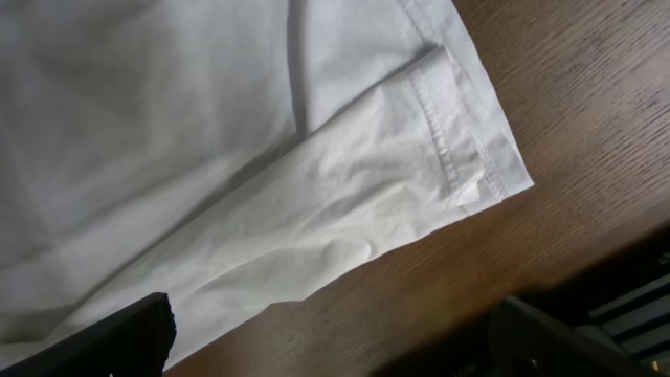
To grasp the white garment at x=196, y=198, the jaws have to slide left.
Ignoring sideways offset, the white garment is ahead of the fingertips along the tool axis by 141 mm.
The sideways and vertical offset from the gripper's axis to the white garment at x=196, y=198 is 96 mm left and 35 mm down.
